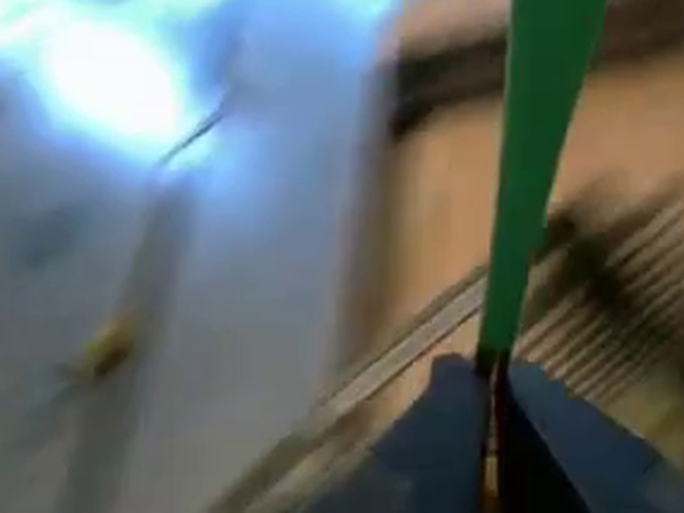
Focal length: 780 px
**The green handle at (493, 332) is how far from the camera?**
9.8 centimetres.

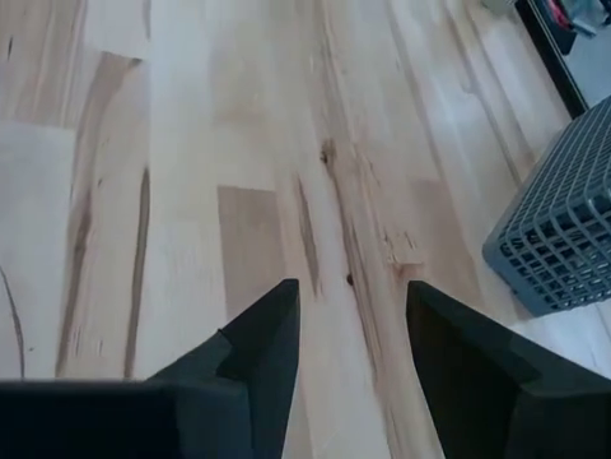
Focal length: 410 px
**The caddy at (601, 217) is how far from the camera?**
29.3 centimetres.

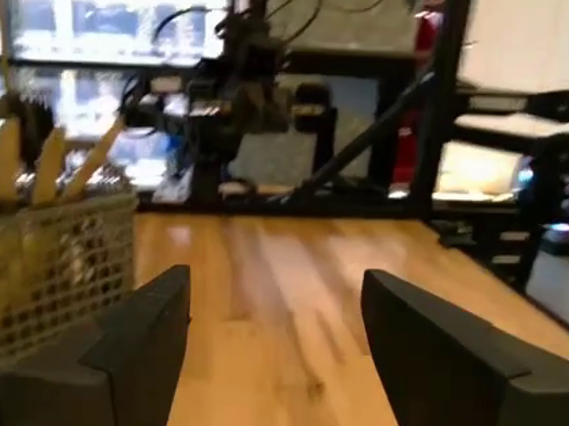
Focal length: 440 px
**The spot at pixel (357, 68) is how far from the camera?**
113.6 centimetres.

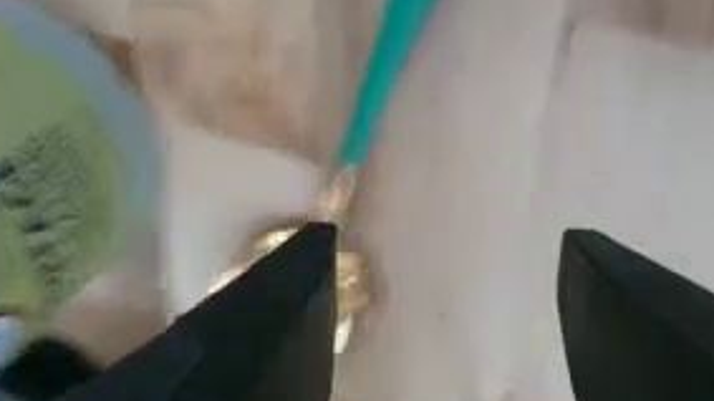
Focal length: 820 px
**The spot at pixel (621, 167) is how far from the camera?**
13.3 centimetres.

